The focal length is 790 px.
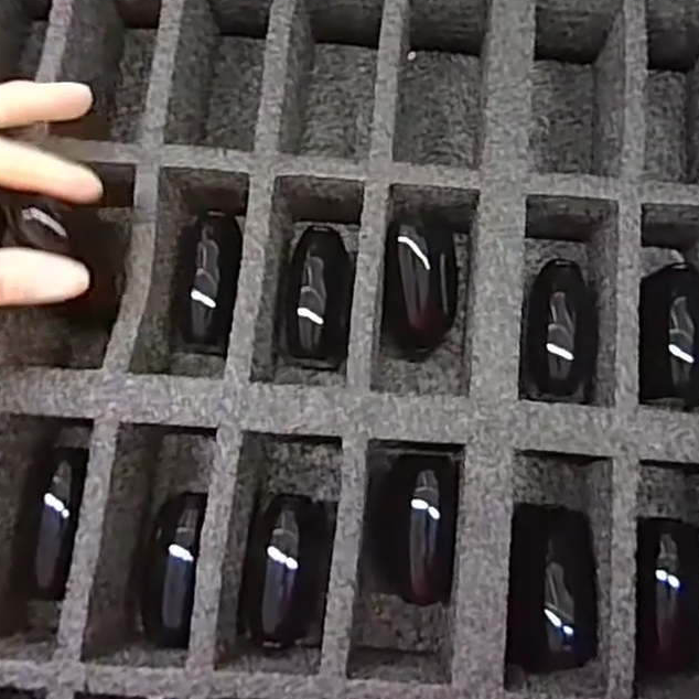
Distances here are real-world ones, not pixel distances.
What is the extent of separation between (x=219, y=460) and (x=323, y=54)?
8.77 inches

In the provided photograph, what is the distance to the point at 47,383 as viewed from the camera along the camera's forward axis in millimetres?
333

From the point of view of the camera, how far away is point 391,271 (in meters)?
0.34

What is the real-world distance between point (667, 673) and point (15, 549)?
27.2 centimetres

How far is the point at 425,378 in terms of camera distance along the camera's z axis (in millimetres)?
380

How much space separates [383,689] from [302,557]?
0.202 feet

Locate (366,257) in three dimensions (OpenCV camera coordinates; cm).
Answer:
(0.9, -4.0, 33.0)

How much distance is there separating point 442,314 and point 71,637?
0.19 meters

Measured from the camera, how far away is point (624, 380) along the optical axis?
0.31 m

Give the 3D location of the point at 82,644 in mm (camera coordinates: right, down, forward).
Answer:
(-98, 110, 318)

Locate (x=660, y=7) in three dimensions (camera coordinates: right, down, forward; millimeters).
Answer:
(146, -160, 344)

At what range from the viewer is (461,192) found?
1.100ft

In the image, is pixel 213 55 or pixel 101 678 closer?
pixel 101 678

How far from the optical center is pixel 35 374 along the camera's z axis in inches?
13.16

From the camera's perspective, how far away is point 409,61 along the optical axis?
1.329 ft

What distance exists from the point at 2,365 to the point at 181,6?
17.4 cm

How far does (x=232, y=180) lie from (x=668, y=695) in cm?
27.7

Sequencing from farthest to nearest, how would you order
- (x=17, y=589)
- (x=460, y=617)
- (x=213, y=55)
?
(x=213, y=55) > (x=17, y=589) > (x=460, y=617)

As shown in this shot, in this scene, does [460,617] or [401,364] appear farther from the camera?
[401,364]

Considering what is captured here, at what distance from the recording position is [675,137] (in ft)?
1.28

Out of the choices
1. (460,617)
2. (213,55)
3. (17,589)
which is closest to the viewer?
(460,617)

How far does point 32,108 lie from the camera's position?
0.32 meters
